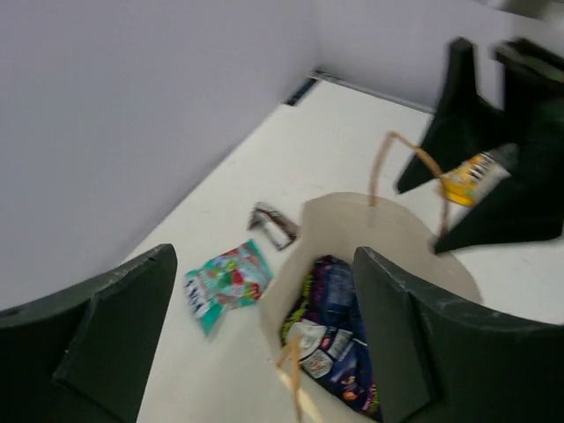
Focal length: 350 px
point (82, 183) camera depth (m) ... 0.57
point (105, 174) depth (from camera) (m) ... 0.59
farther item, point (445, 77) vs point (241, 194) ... point (241, 194)
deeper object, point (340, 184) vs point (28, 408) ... point (340, 184)
